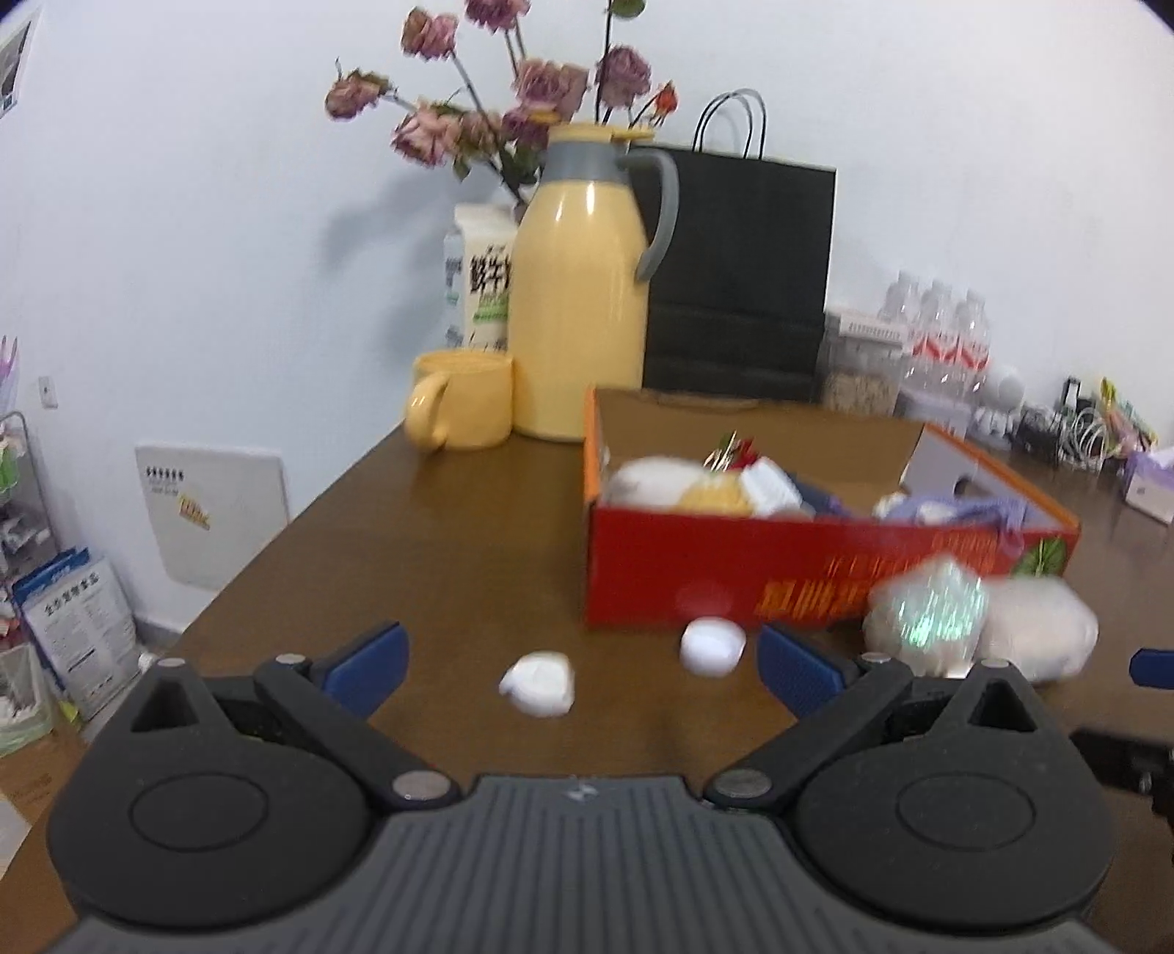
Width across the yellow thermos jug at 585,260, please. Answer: 13.2 cm
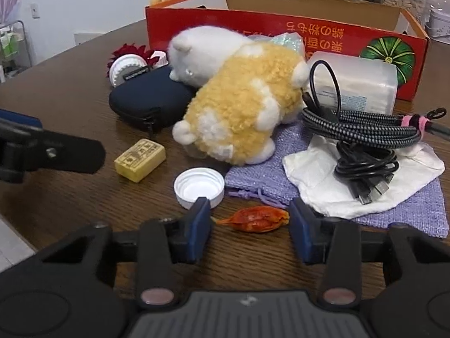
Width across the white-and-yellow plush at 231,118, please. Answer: 5.1 cm
